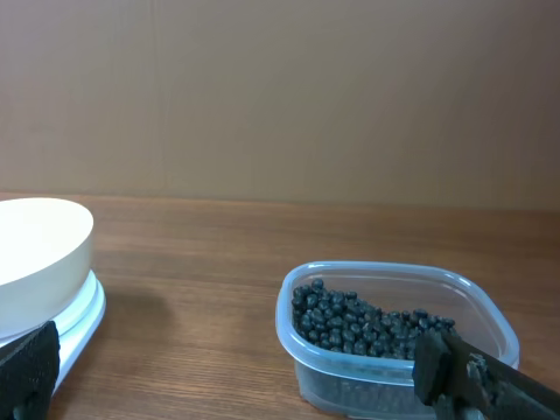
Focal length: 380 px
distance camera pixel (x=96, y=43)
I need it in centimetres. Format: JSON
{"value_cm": 54.0}
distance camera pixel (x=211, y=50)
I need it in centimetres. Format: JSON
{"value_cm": 53.9}
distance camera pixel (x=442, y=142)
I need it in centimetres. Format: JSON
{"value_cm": 58.5}
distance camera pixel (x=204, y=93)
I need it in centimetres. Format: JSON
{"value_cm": 56.6}
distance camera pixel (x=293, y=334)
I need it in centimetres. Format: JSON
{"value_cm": 25.5}
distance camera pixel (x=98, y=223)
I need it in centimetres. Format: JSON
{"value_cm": 54.6}
